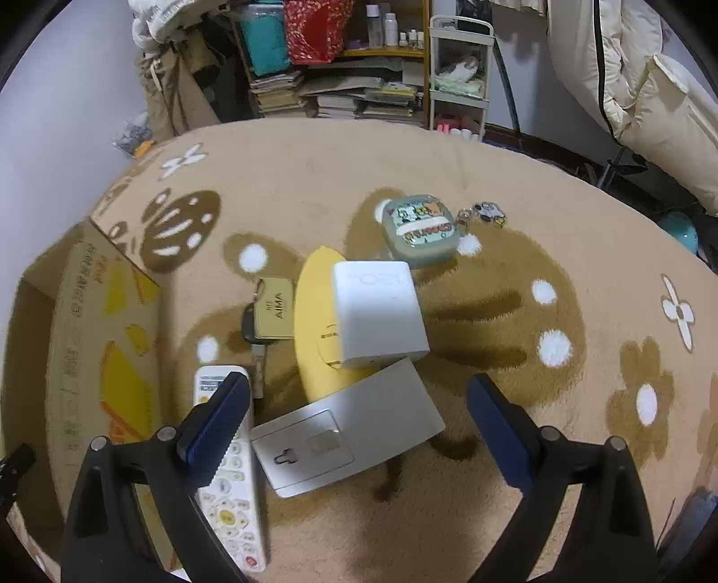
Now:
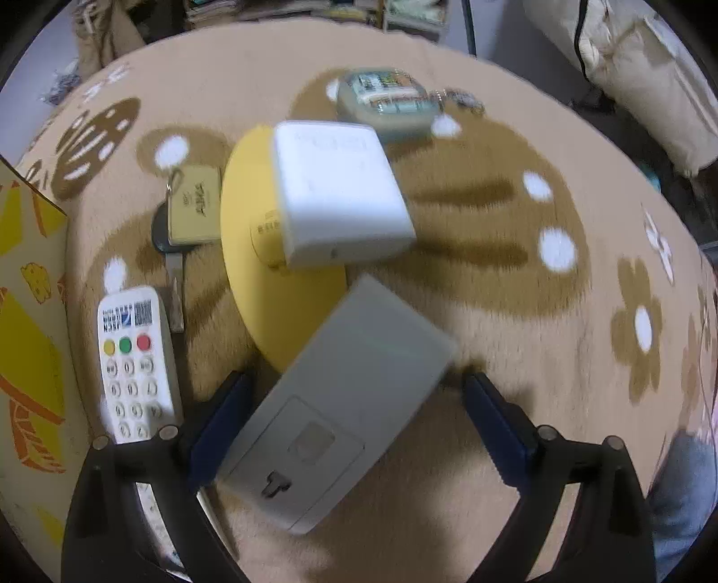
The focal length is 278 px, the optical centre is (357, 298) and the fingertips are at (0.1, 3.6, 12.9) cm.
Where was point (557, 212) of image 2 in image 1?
[558, 314]
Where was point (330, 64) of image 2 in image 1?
[379, 184]
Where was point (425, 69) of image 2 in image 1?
[458, 179]
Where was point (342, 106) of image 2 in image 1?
[385, 233]
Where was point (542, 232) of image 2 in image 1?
[542, 334]
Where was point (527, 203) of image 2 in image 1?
[532, 310]
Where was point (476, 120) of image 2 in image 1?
[496, 234]
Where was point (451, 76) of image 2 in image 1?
[481, 184]
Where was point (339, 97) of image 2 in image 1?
[383, 224]
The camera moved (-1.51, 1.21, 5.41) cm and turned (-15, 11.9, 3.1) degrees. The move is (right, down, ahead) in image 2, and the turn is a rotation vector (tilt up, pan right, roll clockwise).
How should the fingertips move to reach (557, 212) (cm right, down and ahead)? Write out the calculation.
In image 1: (558, 314)
Lens distortion: large, but it has little effect on this depth
With the camera's turn undone = (558, 314) rotated by (15, -11.9, -3.1) degrees = (482, 234)
Disparity in x = 482 - 557 = -75 px
Pixels from centre = 482 - 357 = 125 px
Depth = (focal length · move right - pixels from centre · move ahead) / disparity = (278 · (-1.51) - 125 · 5.41) / (-75) = (-419.78 - 676.25) / (-75) = -1096.03 / (-75) = 14.6 cm
Right of the camera ≈ 13.6 cm
Down from the camera ≈ -5.9 cm
Offset = (right, down, depth) - fingertips = (13.6, -5.9, 14.6) - (0.1, 3.6, 12.9) = (13.5, -9.5, 1.7) cm
Between the fingers? no
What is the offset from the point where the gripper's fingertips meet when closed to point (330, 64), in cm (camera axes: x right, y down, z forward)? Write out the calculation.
In image 1: (379, 184)
Lens distortion: too large to triangulate
Depth by eye ≈ 16.3 cm
Right of the camera ≈ -2.2 cm
Down from the camera ≈ -18.9 cm
Offset = (right, down, depth) - fingertips = (-2.2, -18.9, 16.3) - (0.1, 3.6, 12.9) = (-2.3, -22.5, 3.4) cm
Between the fingers? no
